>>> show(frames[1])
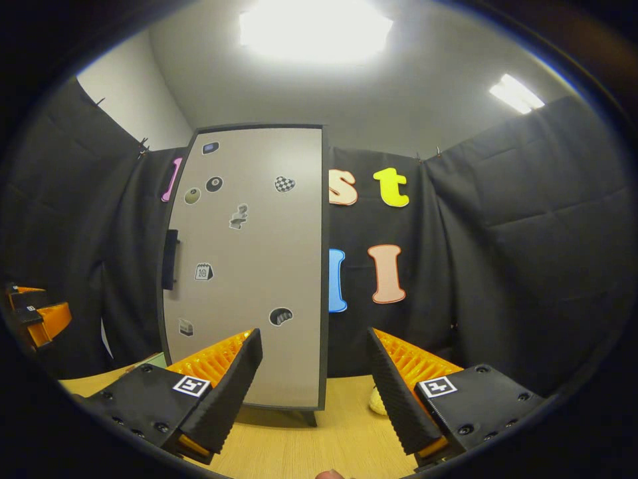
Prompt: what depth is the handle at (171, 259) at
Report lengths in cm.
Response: By my estimate, the handle at (171, 259) is 36.7 centimetres from the camera.

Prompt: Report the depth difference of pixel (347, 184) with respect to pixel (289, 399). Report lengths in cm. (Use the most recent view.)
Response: Behind pixel (289, 399), at a greater camera distance, sits pixel (347, 184), by 74.4 centimetres.

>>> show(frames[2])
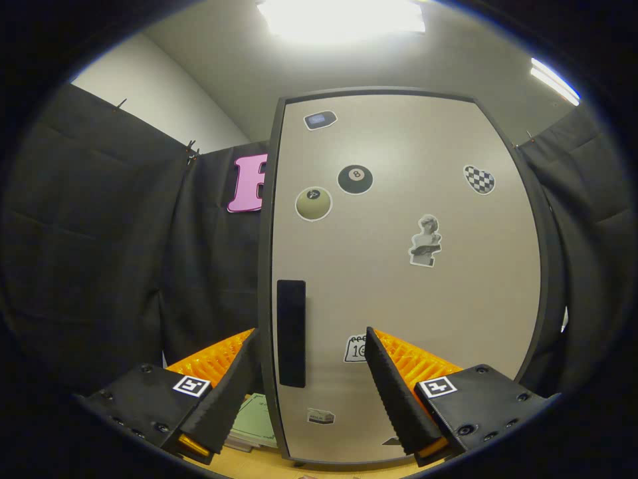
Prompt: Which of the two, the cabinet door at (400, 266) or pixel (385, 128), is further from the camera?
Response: Between the cabinet door at (400, 266) and pixel (385, 128), the object deeper in the scene is pixel (385, 128).

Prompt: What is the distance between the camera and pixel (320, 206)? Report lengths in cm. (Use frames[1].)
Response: Pixel (320, 206) has a depth from the camera of 44.4 centimetres.

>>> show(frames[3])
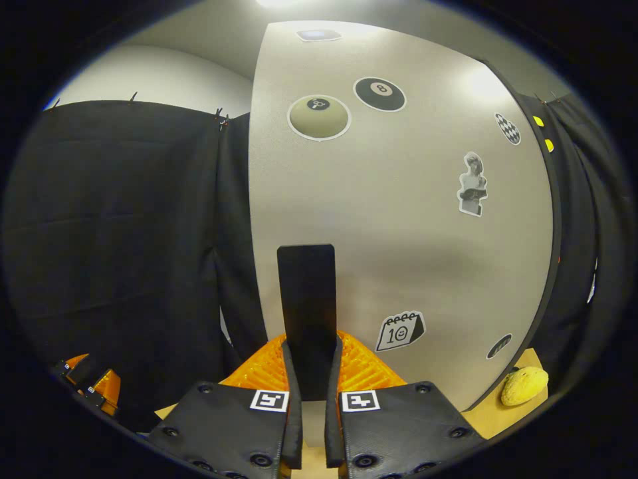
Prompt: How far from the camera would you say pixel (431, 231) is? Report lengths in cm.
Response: The camera sees pixel (431, 231) at a depth of 15.6 centimetres.

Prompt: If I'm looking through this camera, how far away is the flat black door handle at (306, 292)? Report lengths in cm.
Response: The distance from the camera to the flat black door handle at (306, 292) is 11.7 centimetres.

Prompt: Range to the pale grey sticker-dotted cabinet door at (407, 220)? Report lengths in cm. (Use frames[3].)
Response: The z-distance from the camera to the pale grey sticker-dotted cabinet door at (407, 220) is 15.2 centimetres.

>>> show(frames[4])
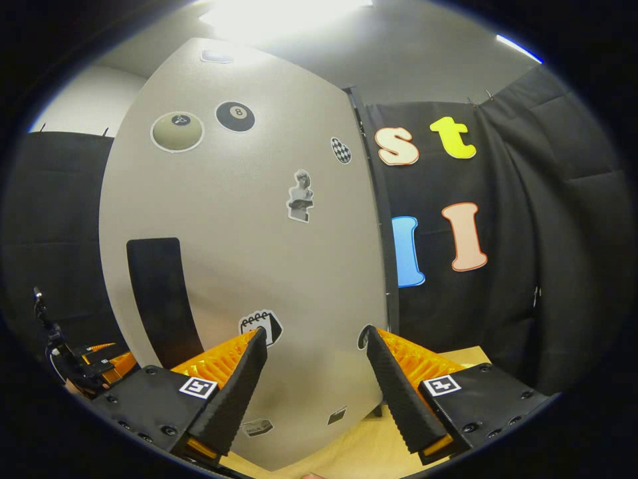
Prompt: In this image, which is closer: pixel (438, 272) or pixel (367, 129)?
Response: In the comparison between pixel (438, 272) and pixel (367, 129), the closer to the camera is pixel (367, 129).

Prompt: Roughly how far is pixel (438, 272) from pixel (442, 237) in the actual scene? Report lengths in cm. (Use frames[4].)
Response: As the crow flies, pixel (438, 272) to pixel (442, 237) is 15.4 centimetres.

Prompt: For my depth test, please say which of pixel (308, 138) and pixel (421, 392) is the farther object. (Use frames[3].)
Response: Of pixel (308, 138) and pixel (421, 392), the more remote from the camera is pixel (308, 138).

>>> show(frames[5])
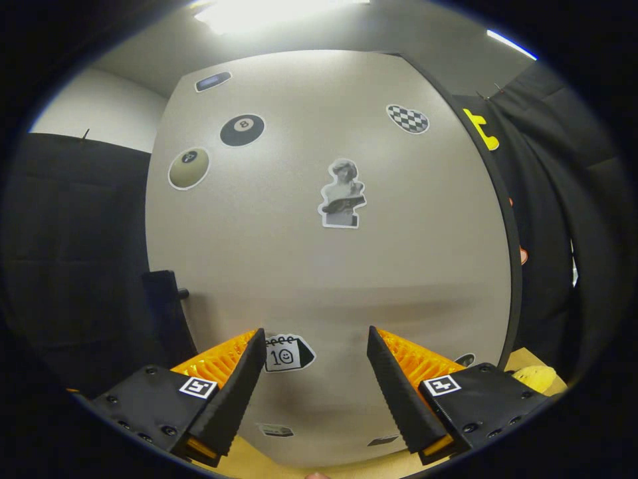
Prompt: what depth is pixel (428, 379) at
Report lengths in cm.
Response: The distance between the lens and pixel (428, 379) is 6.3 centimetres.

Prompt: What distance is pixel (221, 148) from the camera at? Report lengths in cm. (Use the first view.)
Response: Pixel (221, 148) lies at roughly 47.1 centimetres from the camera.

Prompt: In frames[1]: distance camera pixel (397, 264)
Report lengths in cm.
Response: The distance between the lens and pixel (397, 264) is 99.4 centimetres.

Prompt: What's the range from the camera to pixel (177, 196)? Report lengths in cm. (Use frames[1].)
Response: The camera sees pixel (177, 196) at a depth of 43.1 centimetres.

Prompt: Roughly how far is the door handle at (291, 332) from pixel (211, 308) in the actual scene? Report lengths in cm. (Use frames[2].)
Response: From the door handle at (291, 332) to pixel (211, 308) it is 69.6 centimetres.

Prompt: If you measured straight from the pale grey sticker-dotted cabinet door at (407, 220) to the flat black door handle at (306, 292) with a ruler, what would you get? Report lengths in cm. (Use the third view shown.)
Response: Straight-line distance, the pale grey sticker-dotted cabinet door at (407, 220) to the flat black door handle at (306, 292): 9.7 centimetres.

